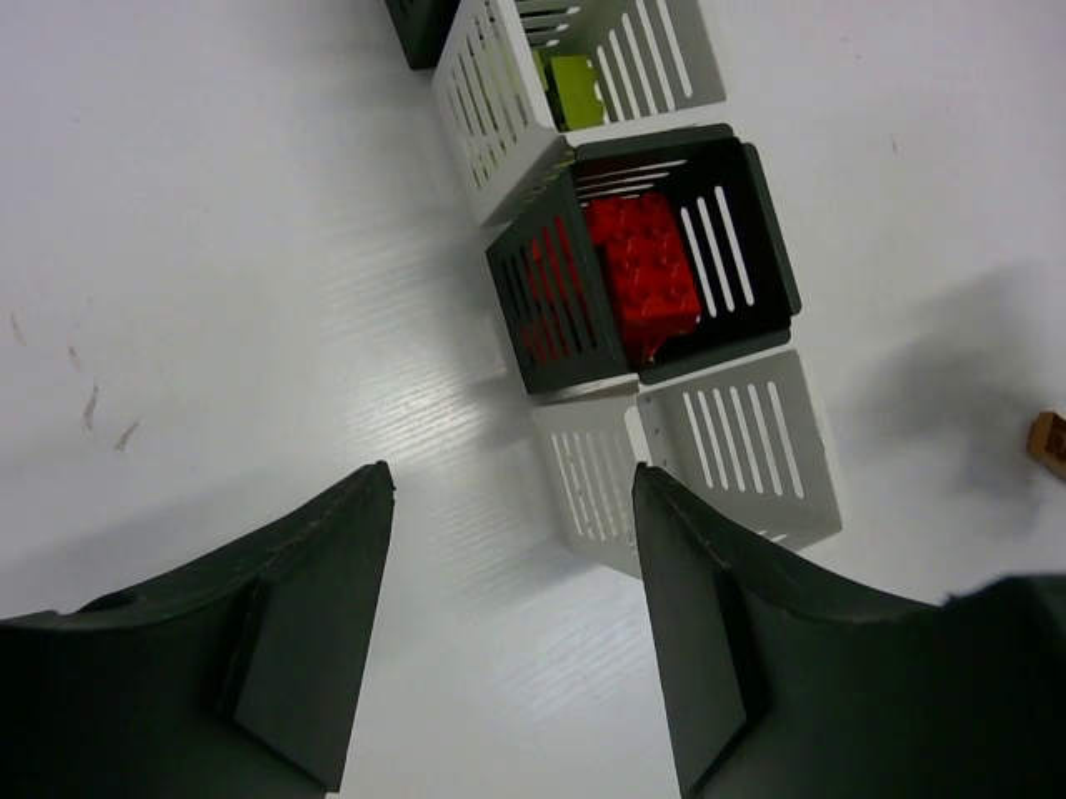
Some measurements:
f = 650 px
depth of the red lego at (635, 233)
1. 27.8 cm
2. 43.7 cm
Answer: 1. 27.8 cm
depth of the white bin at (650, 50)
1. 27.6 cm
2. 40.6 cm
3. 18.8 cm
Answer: 1. 27.6 cm
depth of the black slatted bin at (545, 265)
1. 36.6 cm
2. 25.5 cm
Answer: 2. 25.5 cm
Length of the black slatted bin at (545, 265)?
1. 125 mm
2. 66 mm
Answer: 1. 125 mm
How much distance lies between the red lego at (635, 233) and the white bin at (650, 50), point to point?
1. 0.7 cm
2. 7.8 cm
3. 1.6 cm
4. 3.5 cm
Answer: 2. 7.8 cm
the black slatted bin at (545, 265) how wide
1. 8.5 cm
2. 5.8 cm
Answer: 1. 8.5 cm
